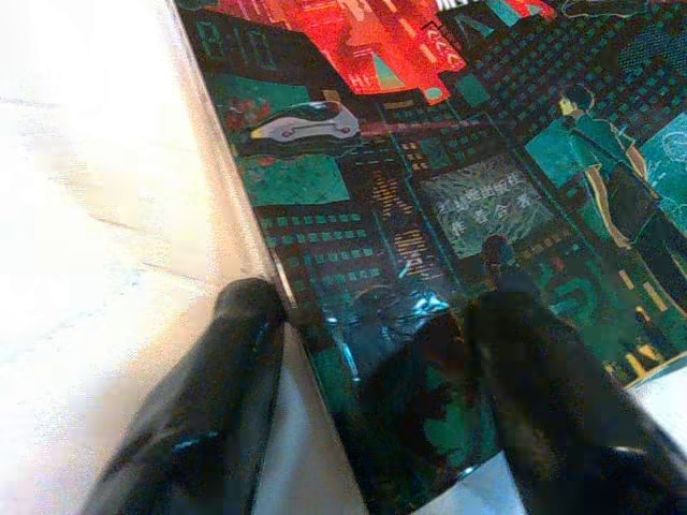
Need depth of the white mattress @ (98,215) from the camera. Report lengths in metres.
about 0.102 meters
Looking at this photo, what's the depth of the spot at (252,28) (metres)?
about 0.111 meters
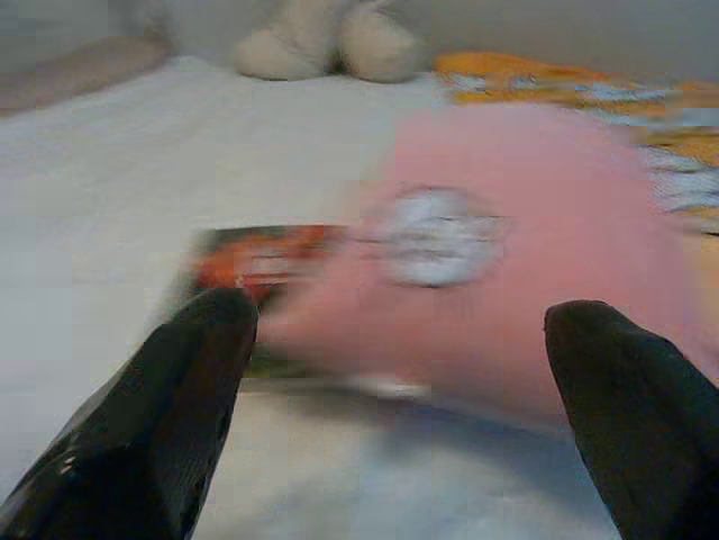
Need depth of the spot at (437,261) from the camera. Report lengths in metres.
about 0.243 meters
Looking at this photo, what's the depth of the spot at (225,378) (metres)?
about 0.085 meters
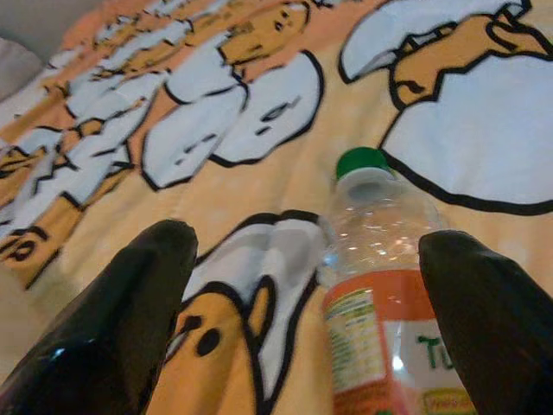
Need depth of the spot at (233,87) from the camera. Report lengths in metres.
about 0.318 meters
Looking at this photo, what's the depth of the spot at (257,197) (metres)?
about 0.200 meters
